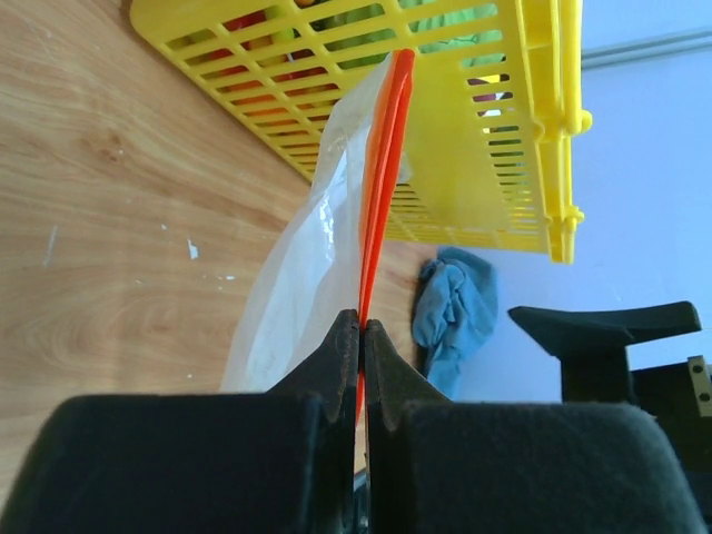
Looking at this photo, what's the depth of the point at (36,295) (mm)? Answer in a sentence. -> Looking through the camera, the point at (36,295) is about 211 mm away.
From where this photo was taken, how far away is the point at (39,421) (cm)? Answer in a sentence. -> From where the picture was taken, the point at (39,421) is about 21.3 cm away.
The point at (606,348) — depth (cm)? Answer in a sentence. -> The range from the camera to the point at (606,348) is 32.1 cm.
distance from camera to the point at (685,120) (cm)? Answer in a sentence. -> The point at (685,120) is at a depth of 77.4 cm.
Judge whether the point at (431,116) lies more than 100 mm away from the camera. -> Yes
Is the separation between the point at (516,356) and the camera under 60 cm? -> No
